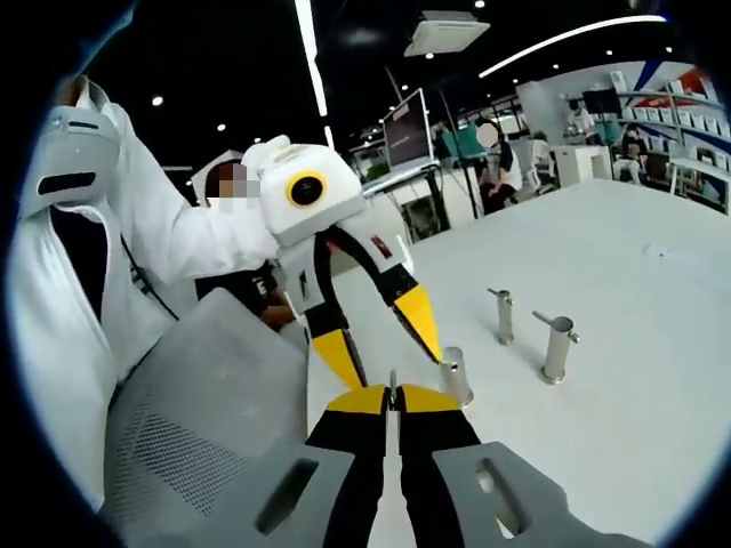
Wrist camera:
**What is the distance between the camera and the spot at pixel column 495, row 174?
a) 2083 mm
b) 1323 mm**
a

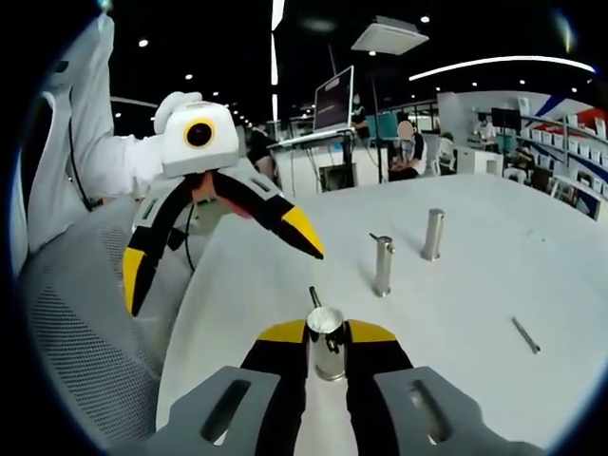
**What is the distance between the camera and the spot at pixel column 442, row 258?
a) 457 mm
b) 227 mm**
b

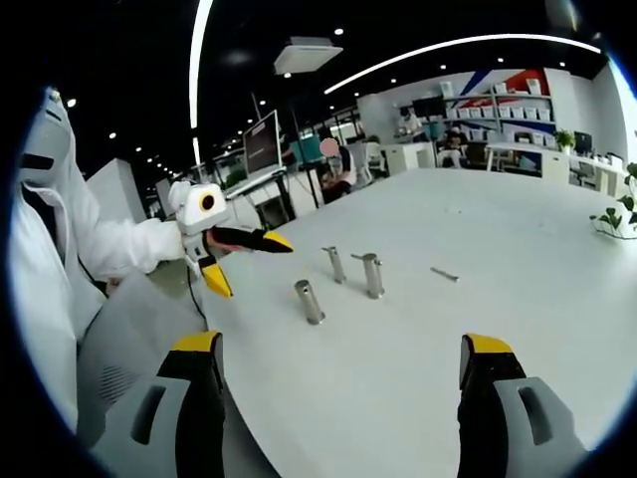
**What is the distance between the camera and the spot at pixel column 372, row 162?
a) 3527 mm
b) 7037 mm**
a

